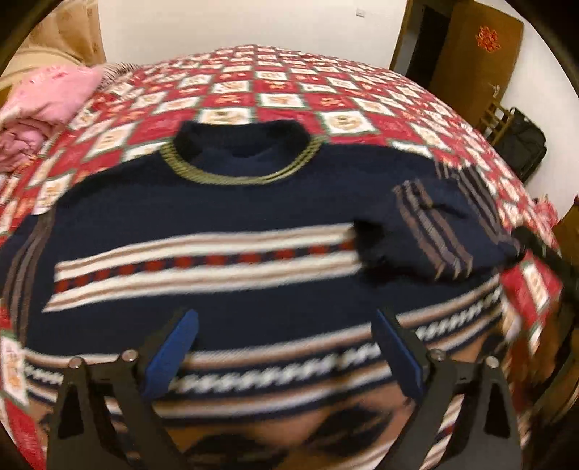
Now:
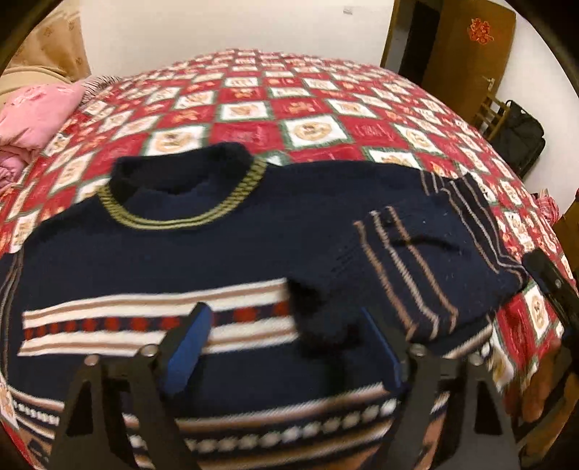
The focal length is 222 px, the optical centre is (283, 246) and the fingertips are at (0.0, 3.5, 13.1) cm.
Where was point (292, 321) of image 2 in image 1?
[357, 254]
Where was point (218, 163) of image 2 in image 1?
[283, 135]
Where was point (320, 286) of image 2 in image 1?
[383, 222]
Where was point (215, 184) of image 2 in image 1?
[278, 152]
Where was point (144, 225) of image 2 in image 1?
[212, 179]
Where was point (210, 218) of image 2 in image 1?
[276, 177]
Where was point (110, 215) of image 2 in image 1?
[172, 170]
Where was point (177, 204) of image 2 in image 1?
[244, 165]
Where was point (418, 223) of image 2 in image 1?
[438, 195]
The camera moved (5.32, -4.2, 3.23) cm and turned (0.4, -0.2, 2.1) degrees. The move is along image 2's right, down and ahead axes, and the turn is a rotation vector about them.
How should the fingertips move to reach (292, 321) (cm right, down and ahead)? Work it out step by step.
Same point in image 1: (357, 254)
Lens distortion: small
Without the rotation = (357, 254) rotated by (-0.4, 0.2, -2.1) degrees = (358, 253)
Disparity in y = 253 - 321 = -68 px
Pixels from centre = 253 - 246 = 7 px
Depth = (focal length * move down - pixels from centre * move ahead) / disparity = (222 * (-4.2) - 7 * 3.23) / (-68) = (-932.4 - 22.61) / (-68) = -955.01 / (-68) = 14.0 cm
Right of the camera ≈ 0.6 cm
Down from the camera ≈ 5.0 cm
Offset = (right, down, depth) - fingertips = (0.6, 5.0, 14.0) - (0.0, 3.5, 13.1) = (0.6, 1.5, 0.9) cm
Between the fingers? maybe
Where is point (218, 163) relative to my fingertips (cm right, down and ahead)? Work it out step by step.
Same point in image 1: (283, 135)
Lens distortion: small
Without the rotation = (283, 135) rotated by (-0.4, 0.2, -2.1) degrees = (280, 137)
Disparity in x = 280 - 218 = 62 px
Pixels from centre = 280 - 283 = -3 px
Depth = (focal length * move right - pixels from centre * move ahead) / disparity = (222 * 5.32 - (-3) * 3.23) / 62 = (1181.04 - (-9.69)) / 62 = 1190.73 / 62 = 19.2 cm
Right of the camera ≈ -6.1 cm
Down from the camera ≈ -7.9 cm
Offset = (right, down, depth) - fingertips = (-6.1, -7.9, 19.2) - (0.0, 3.5, 13.1) = (-6.1, -11.4, 6.1) cm
Between the fingers? no
